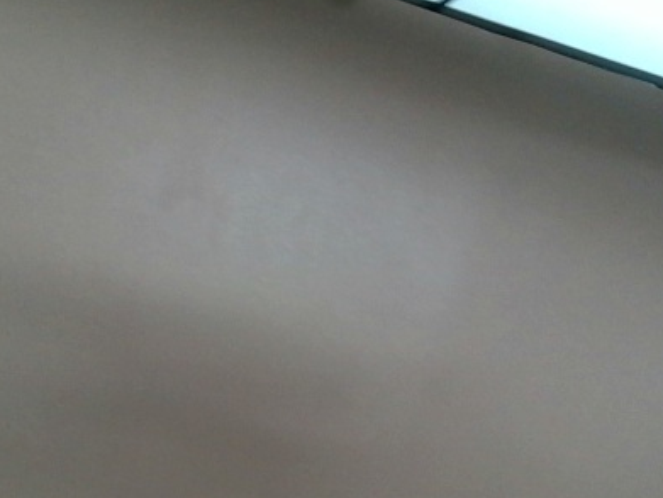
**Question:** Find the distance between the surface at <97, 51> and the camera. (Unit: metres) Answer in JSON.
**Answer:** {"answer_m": 0.510}

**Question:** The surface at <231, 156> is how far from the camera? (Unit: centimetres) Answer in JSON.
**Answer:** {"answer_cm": 52.6}

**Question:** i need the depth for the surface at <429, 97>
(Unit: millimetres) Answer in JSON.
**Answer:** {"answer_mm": 542}

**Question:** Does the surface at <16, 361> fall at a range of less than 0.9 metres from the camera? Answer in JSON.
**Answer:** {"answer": true}

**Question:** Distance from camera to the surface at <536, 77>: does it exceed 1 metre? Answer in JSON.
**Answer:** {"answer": false}

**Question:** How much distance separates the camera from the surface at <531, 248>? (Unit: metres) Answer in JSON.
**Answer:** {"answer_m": 0.551}

